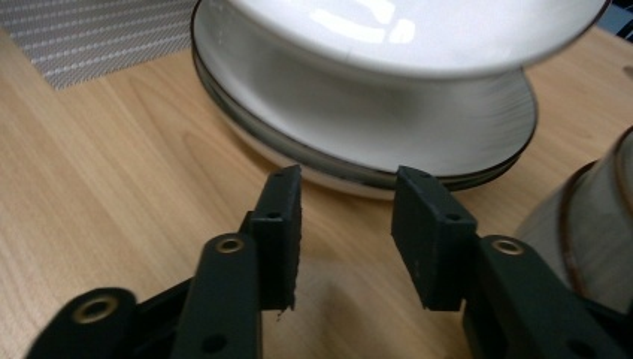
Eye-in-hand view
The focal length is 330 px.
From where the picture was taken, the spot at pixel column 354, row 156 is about 15.4 centimetres away.
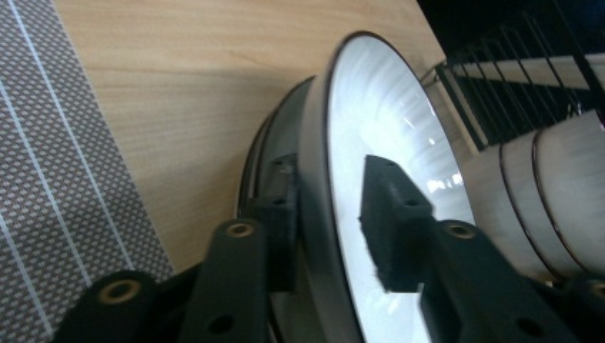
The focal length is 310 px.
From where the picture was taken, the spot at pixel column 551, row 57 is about 27.0 centimetres away.
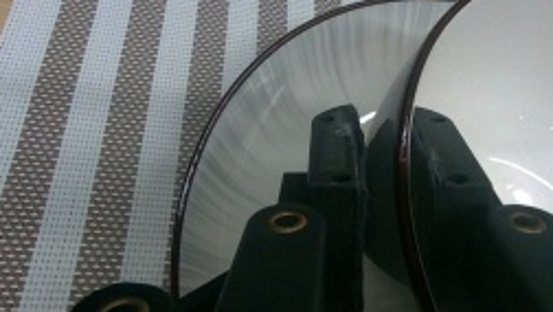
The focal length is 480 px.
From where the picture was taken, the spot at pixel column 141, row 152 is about 15.3 centimetres away.
